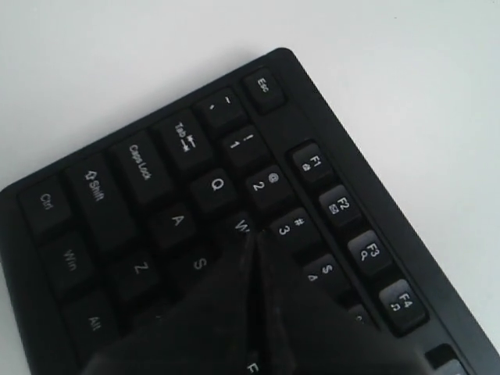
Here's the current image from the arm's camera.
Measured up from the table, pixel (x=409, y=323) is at two centimetres.
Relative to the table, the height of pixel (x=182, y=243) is two centimetres.
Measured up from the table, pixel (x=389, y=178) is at zero centimetres.
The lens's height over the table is sixteen centimetres.
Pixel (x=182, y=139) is two centimetres above the table.
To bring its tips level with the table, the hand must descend four centimetres.
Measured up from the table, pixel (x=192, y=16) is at zero centimetres.
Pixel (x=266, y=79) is two centimetres above the table.
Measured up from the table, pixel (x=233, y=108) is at two centimetres.
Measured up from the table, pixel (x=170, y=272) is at two centimetres.
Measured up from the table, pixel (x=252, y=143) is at two centimetres.
